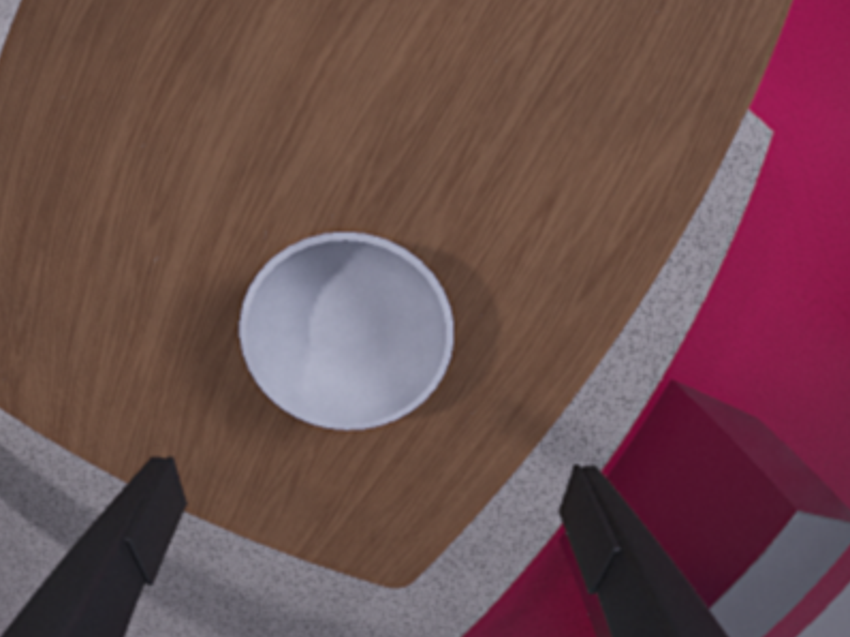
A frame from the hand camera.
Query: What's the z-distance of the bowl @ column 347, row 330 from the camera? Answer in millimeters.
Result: 240 millimetres
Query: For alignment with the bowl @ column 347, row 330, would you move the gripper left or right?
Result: Left
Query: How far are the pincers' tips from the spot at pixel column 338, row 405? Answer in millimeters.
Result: 121 millimetres
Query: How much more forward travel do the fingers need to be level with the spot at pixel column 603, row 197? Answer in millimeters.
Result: 136 millimetres
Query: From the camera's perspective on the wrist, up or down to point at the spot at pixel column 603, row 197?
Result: Up
